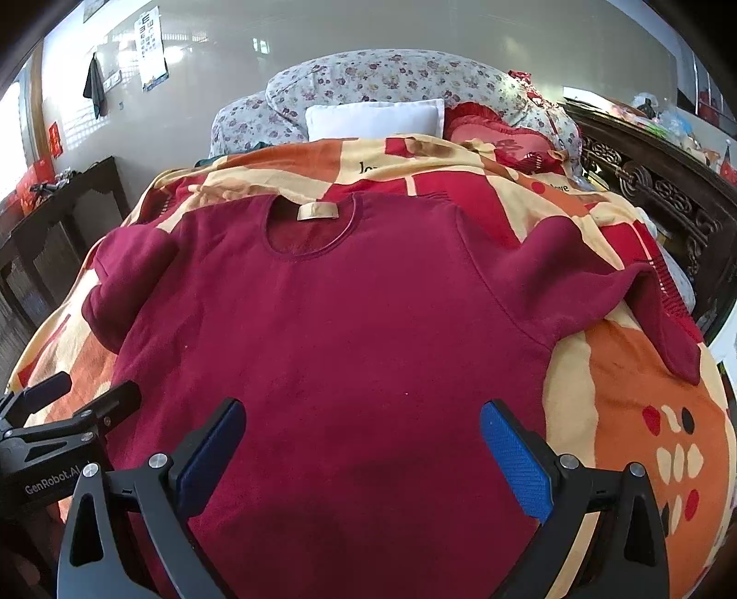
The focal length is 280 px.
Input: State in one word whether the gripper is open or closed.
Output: Open
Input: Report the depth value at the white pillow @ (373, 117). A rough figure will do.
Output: Approx. 64 cm
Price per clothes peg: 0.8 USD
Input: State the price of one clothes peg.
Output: One clothes peg costs 0.8 USD.
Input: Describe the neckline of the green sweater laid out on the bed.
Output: The sweater is maroon, with a round neckline.
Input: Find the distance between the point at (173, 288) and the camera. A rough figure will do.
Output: Approx. 23 cm
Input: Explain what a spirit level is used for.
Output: A spirit level is used to check whether a surface is perfectly horizontal or vertical.
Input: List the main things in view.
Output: Sweater, blanket, pillows, carved wooden furniture, gripper
